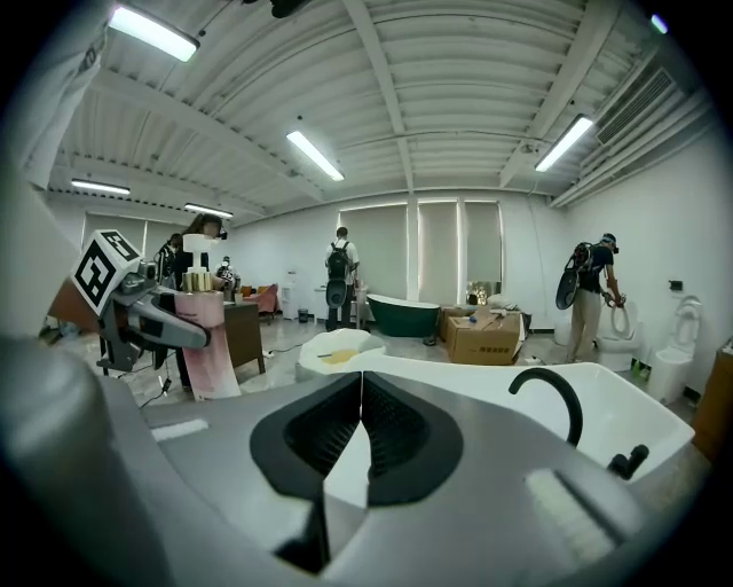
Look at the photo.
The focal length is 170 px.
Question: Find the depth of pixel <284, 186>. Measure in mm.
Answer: Around 2977 millimetres.

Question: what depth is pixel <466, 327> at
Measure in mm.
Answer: Roughly 1746 millimetres from the viewpoint.

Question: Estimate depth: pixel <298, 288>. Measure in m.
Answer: It's roughly 3.833 metres from the lens.

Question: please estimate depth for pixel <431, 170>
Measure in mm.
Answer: 2488 millimetres, roughly.

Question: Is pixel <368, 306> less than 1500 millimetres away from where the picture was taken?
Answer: No.

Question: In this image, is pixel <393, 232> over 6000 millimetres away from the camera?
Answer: No.

